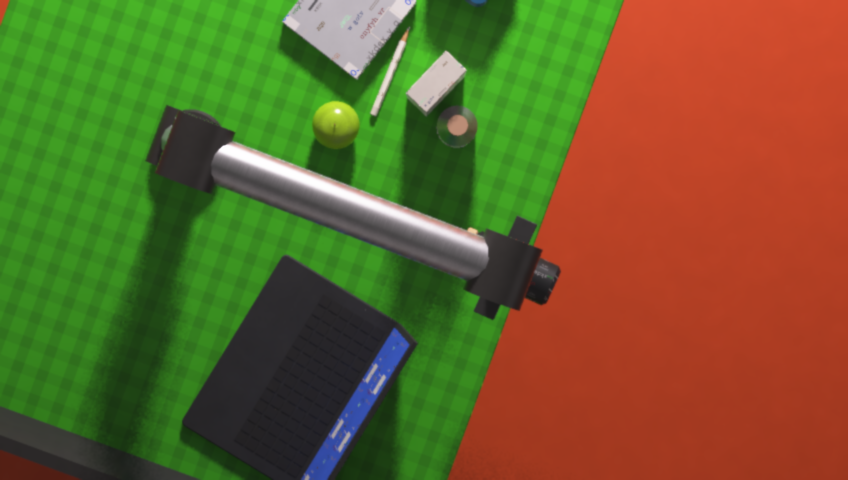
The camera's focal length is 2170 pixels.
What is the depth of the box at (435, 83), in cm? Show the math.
Physical span ≈ 8.8 cm
Edge pixels: (415, 105), (456, 62)
Span in pixels = √((456 − 415)² + (105 − 62)²) = 59 px
Distance = focal length × physical span ÷ span in pixels = 2170 × 8.8 ÷ 59 = 323.7 cm
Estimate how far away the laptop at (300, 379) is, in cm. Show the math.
Physical span ≈ 30.5 cm
Edge pixels: (249, 464), (352, 295)
Span in pixels = √((352 − 249)² + (464 − 295)²) = 198 px
Distance = focal length × physical span ÷ span in pixels = 2170 × 30.5 ÷ 198 = 334.3 cm
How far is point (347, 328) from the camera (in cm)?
334.6
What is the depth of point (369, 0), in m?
3.323
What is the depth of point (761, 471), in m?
4.156
